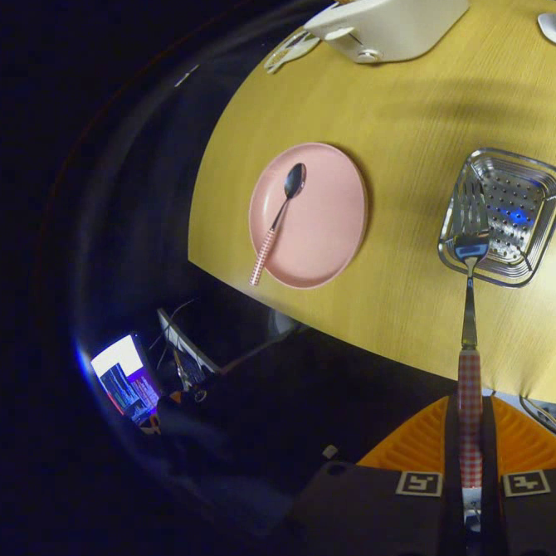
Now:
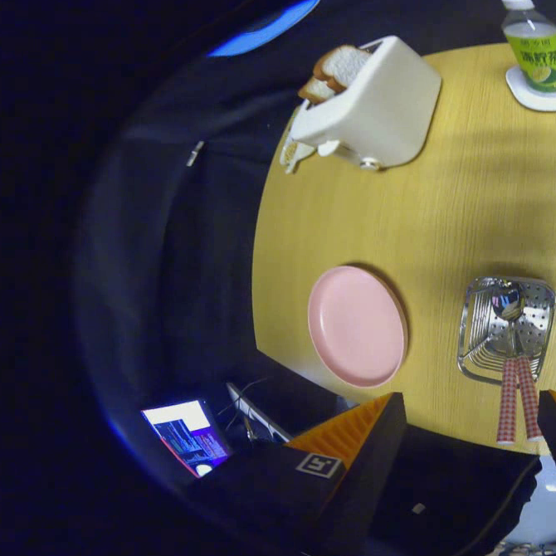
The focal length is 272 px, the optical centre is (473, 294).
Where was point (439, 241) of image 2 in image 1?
[422, 132]
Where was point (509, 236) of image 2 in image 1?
[504, 137]
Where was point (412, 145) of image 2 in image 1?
[421, 45]
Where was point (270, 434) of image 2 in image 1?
[199, 368]
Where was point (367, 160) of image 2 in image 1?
[368, 51]
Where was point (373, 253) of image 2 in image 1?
[341, 141]
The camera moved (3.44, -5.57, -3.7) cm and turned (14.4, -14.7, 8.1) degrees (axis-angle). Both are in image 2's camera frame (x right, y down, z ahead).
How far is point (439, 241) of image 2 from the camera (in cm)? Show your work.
Match in image 1: (422, 132)
Lens distortion: too large to triangulate
Depth by eye: about 33.9 cm
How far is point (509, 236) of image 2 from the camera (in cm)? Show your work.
Match in image 1: (504, 137)
Lens distortion: too large to triangulate
Depth by eye: about 30.4 cm
